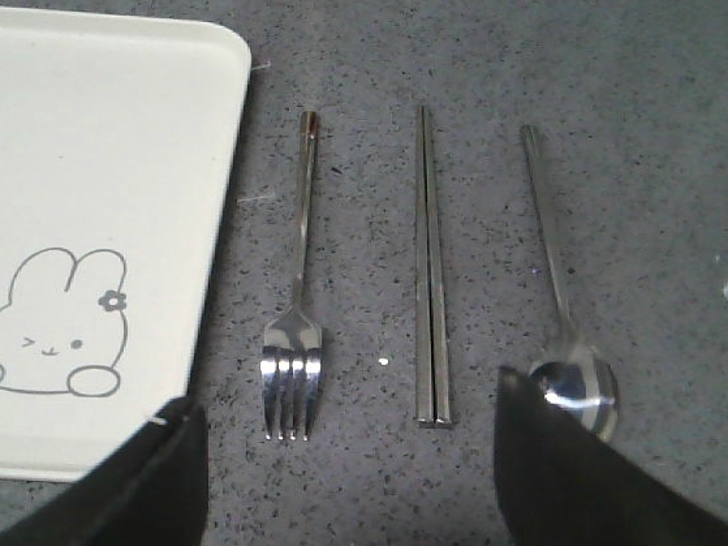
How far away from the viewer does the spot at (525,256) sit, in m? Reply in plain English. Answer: The spot at (525,256) appears at a camera distance of 0.307 m.
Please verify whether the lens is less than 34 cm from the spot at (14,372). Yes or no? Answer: yes
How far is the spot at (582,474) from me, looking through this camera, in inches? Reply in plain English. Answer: The distance from the camera to the spot at (582,474) is 3.3 in.
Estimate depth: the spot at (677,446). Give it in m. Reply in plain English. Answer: From the viewpoint of this photo, the spot at (677,446) is 0.259 m away.
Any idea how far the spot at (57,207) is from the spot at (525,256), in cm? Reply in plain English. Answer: The distance separating the spot at (57,207) and the spot at (525,256) is roughly 22.2 cm.
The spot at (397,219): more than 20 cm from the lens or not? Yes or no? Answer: yes
